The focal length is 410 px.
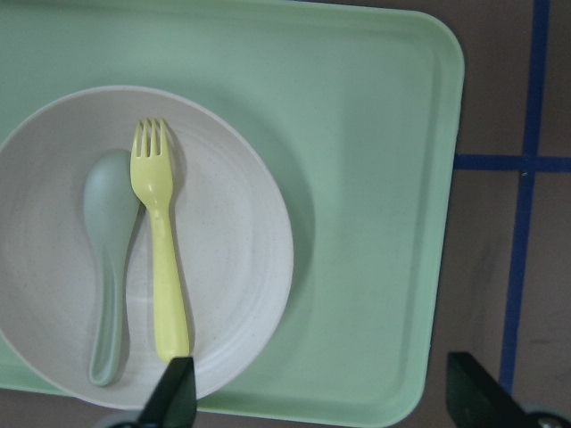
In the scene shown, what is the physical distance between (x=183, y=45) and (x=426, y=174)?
17.5 cm

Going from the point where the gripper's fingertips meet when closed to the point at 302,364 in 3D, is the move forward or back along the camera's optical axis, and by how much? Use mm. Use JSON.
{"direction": "forward", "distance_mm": 125}

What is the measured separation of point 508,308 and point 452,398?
16.6 centimetres

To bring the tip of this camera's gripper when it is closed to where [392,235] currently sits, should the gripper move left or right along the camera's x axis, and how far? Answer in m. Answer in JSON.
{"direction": "right", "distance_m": 0.057}

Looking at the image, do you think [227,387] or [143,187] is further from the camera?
[227,387]

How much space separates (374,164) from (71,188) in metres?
0.20

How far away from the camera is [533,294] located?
0.906ft

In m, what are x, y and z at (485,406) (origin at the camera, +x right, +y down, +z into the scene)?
(0.056, 0.054, 0.116)

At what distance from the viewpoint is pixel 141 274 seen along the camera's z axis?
0.913ft

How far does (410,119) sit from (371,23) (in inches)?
2.50

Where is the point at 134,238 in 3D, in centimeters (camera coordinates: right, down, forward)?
(-10.1, 1.5, 27.5)

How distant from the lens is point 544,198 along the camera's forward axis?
268mm

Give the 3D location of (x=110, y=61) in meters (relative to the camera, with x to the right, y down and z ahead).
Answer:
(-0.112, -0.098, 0.263)

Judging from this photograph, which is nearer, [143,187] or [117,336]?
[143,187]

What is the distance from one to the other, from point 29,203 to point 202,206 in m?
0.11

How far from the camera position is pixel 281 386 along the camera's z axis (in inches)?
11.32

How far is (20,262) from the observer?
27.8 cm

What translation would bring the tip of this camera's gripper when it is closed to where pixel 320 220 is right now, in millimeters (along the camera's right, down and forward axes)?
(10, -54, 112)

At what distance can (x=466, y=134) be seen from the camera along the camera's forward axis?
26.5 cm

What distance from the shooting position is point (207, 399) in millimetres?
287

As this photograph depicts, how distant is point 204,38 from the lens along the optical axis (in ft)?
0.85

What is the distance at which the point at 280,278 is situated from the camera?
0.846 feet

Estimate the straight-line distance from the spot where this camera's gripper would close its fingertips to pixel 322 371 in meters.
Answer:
0.14

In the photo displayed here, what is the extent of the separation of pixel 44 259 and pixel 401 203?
24.1cm

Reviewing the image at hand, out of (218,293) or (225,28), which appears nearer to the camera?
(225,28)
